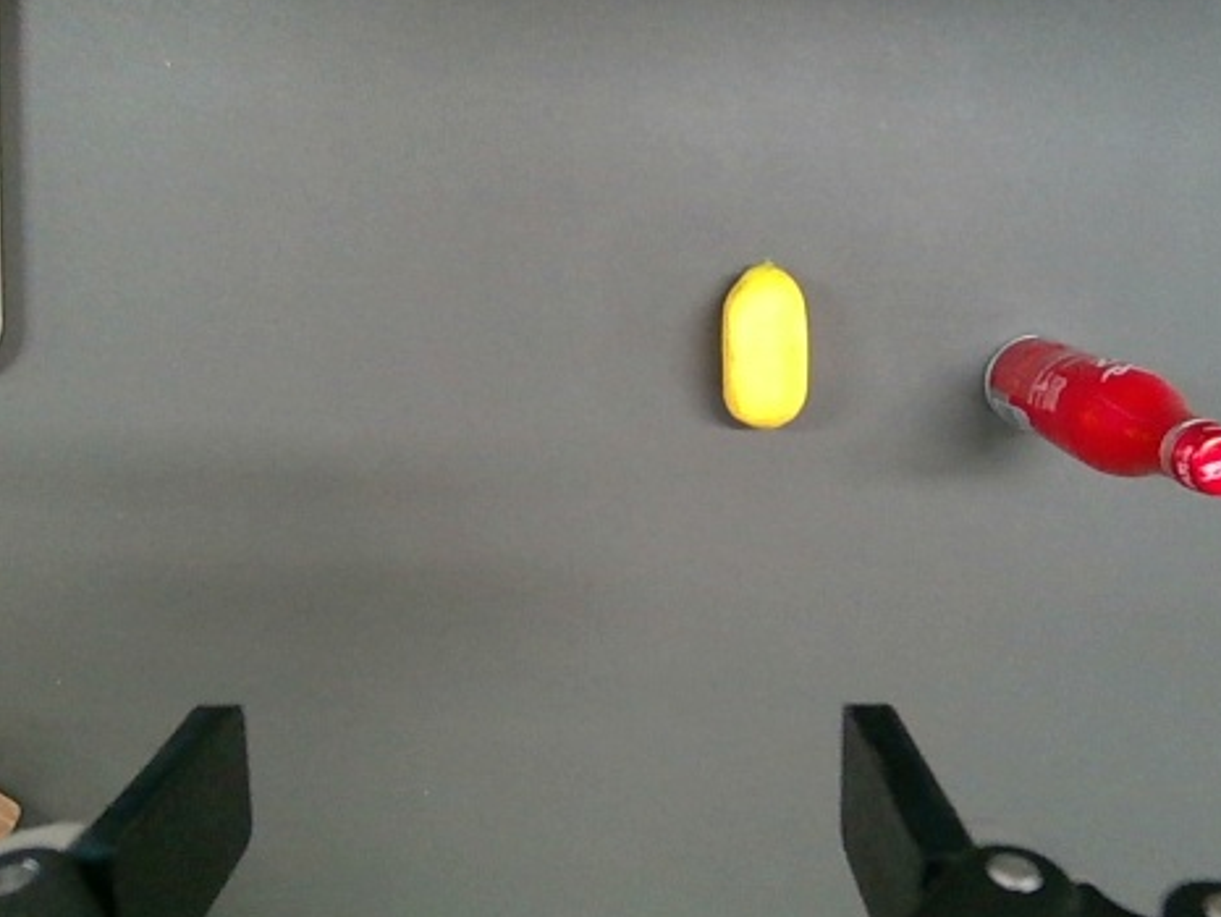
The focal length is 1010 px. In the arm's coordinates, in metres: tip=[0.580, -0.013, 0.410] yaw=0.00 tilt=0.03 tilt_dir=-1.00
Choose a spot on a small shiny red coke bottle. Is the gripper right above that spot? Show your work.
Small shiny red coke bottle: pixel (1112, 415)
Where the gripper would land: (571, 361)
Offset right in the image ≈ 0.242 m
Offset up in the image ≈ -0.012 m
Image right, in the arm's axes = (cos(yaw), sin(yaw)) = (cos(0.00), sin(0.00)) = (1.000, 0.000)
Image up, in the arm's axes = (-sin(yaw), cos(yaw)) = (0.000, 1.000)
Move = offset right × image right + offset up × image up = 0.242 × (1.000, 0.000) + (-0.012) × (0.000, 1.000) = (0.242, -0.012) m
Goal = tip + move = (0.580, -0.013) + (0.242, -0.012) = (0.822, -0.025) m
Distance to move = √(0.242² + (-0.012)²) = 0.242 m
Lined up (within 0.02 m)? 0.242 ≥ 0.02, so no
